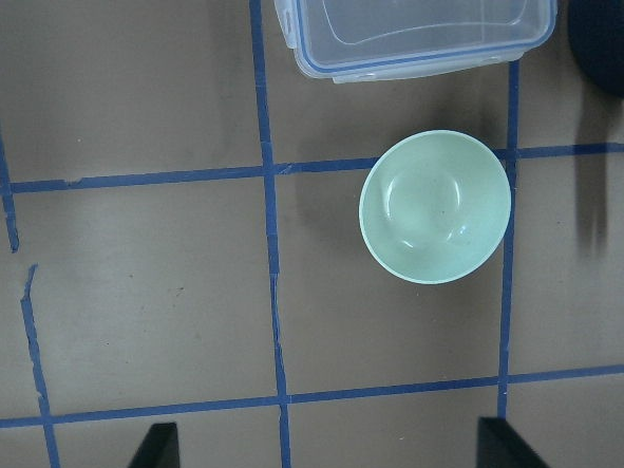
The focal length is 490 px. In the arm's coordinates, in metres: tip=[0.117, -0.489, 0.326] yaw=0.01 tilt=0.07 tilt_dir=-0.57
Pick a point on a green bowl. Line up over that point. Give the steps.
Green bowl: pixel (435, 205)
Spot straight below the gripper: (282, 263)
Offset right in the image: about 0.152 m
Offset up in the image: about 0.053 m
Image right, in the arm's axes = (cos(yaw), sin(yaw)) = (cos(0.01), sin(0.01)) = (1.000, 0.010)
Image up, in the arm's axes = (-sin(yaw), cos(yaw)) = (-0.010, 1.000)
Move = offset right * image right + offset up * image up = 0.152 * (1.000, 0.010) + 0.053 * (-0.010, 1.000) = (0.151, 0.055) m
Goal = tip + move = (0.117, -0.489) + (0.151, 0.055) = (0.268, -0.434) m
Length of the move = sqrt(0.151^2 + 0.055^2) = 0.161 m
Lined up to begin with (within 0.02 m)? 0.161 >= 0.02, so no
